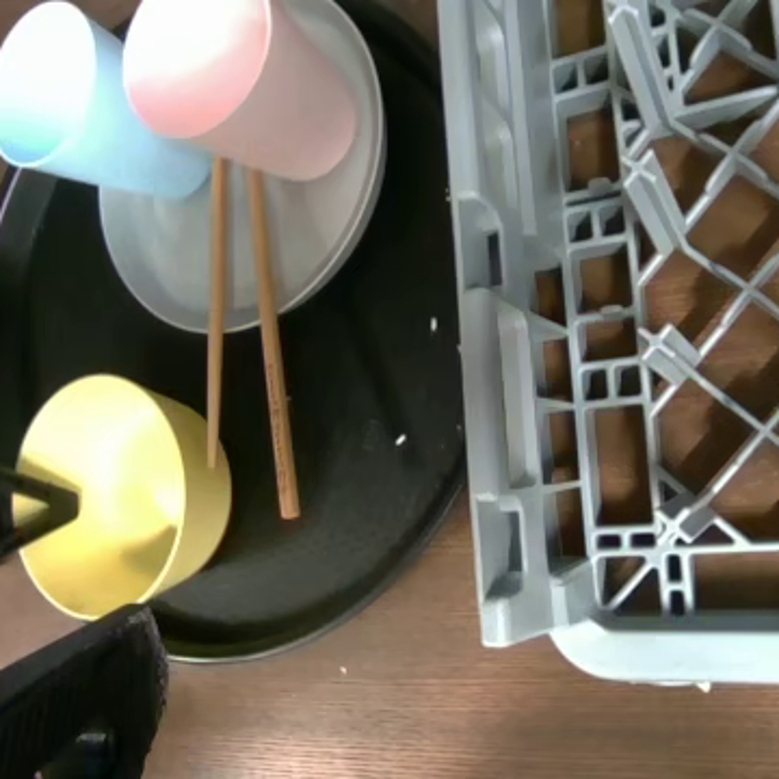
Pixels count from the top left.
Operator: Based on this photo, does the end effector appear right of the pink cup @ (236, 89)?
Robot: Yes.
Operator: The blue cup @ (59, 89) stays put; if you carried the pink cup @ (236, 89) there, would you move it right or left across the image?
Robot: Left.
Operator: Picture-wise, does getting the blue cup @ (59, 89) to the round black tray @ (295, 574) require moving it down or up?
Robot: Down.
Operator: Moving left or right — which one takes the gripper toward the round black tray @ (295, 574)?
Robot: Left.
